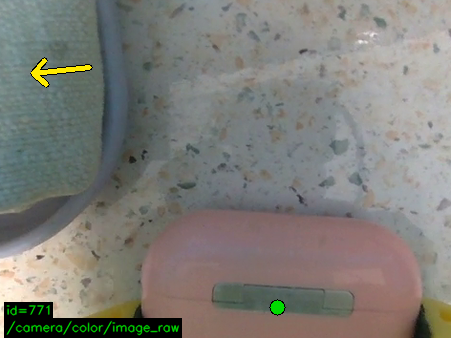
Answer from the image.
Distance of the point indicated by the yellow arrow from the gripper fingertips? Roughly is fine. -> Approx. 7 centimetres.
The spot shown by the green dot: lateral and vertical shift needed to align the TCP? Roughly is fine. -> 0 centimetres to the left, 2 centimetres up.
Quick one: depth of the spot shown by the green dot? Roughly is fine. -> Approx. 7 centimetres.
